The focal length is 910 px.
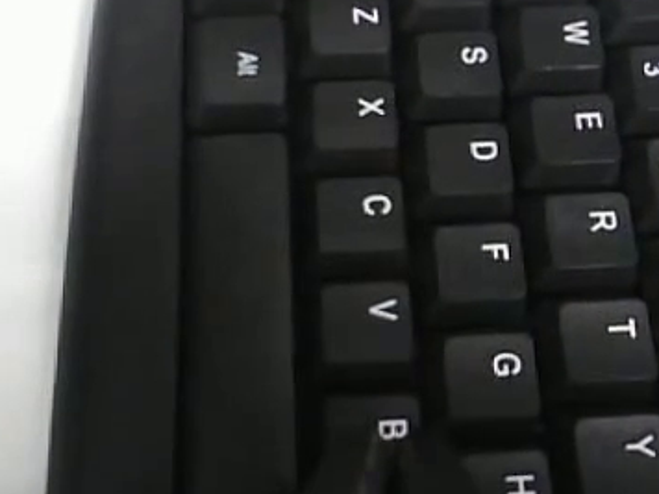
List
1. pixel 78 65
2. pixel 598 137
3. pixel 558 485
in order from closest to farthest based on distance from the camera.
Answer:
1. pixel 558 485
2. pixel 598 137
3. pixel 78 65

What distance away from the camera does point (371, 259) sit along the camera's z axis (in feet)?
0.488

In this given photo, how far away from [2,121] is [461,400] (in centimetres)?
10.1

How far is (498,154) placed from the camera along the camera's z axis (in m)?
0.155

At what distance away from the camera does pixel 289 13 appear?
0.554 feet

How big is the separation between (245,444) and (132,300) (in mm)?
31

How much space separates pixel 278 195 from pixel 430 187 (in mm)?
25

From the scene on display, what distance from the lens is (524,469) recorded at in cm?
13.4

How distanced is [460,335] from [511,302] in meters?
0.010

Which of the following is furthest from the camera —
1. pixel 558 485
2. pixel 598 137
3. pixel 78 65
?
pixel 78 65

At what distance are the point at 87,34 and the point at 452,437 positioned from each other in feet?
0.350

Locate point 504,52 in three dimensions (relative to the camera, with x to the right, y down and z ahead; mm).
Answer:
(32, -35, 165)

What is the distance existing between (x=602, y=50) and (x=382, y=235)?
55 mm

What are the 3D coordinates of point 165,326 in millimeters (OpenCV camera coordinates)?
(-26, 13, 148)

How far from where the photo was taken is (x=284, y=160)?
0.510 ft

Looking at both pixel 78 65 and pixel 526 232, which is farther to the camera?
pixel 78 65

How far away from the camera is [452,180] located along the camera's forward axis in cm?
15.3

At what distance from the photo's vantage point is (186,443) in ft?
0.459

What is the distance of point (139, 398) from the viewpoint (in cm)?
14.4

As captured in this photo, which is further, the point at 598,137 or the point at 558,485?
the point at 598,137

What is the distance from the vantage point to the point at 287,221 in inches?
5.95

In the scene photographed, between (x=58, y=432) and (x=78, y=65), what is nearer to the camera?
(x=58, y=432)

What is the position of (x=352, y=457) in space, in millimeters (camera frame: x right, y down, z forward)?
(3, 24, 104)
